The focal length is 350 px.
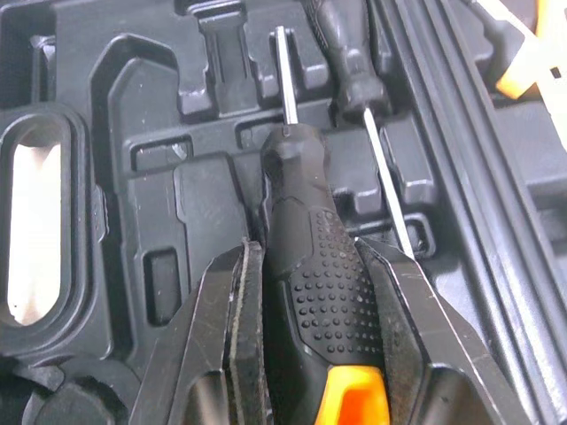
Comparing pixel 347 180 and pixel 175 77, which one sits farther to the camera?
pixel 175 77

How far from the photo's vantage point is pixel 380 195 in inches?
5.22

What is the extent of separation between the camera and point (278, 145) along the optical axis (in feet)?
0.350

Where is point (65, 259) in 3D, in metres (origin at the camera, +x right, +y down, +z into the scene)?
(-0.080, 0.017, 0.127)

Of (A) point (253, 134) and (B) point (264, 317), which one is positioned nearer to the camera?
(B) point (264, 317)

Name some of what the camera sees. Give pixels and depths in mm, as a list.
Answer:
- screwdriver (306, 212): 91 mm

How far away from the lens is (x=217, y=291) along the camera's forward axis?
0.229 ft

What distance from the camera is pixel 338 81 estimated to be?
0.476ft

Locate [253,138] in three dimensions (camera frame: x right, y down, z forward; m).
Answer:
(-0.013, -0.034, 0.156)

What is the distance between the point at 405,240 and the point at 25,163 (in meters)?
0.156

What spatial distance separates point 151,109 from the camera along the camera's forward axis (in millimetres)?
160

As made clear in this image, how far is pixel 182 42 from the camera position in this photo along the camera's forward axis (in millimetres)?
155

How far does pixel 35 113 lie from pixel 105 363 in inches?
4.12

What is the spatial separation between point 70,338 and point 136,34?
13.3 cm

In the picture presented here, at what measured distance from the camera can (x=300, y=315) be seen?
0.074m

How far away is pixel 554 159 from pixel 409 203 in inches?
2.11

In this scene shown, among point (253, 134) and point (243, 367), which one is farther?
point (253, 134)

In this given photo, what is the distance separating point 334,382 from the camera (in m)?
0.066
